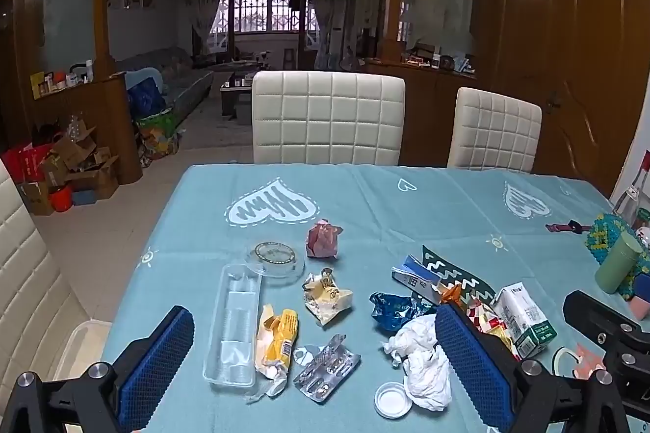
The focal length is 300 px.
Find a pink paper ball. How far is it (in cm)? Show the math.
Location: (323, 238)
Endpoints: (307, 236), (338, 242)
Span in pixels = √((338 − 307)² + (242 − 236)²) = 32 px
True span ≈ 4.3 cm
Depth = focal length × true span / span in pixels = 300 × 4.3 / 32 = 40.3 cm
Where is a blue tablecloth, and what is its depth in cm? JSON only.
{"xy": [363, 201], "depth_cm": 57.8}
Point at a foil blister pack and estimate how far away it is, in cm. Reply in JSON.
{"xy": [325, 368], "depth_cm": 29.9}
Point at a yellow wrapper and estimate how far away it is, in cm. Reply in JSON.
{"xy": [276, 338], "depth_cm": 30.9}
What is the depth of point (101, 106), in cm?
167.4
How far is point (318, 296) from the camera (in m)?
0.366
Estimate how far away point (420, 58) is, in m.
1.920
